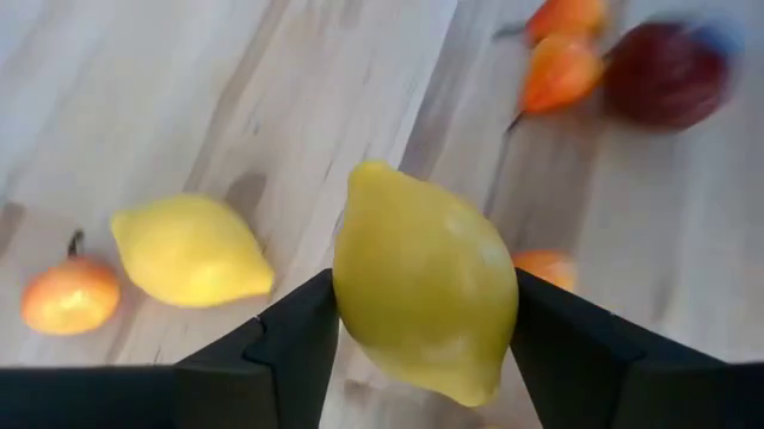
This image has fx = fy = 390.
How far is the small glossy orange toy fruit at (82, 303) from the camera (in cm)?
15.2
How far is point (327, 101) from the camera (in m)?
0.194
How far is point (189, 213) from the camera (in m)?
0.152
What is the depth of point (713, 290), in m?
0.167
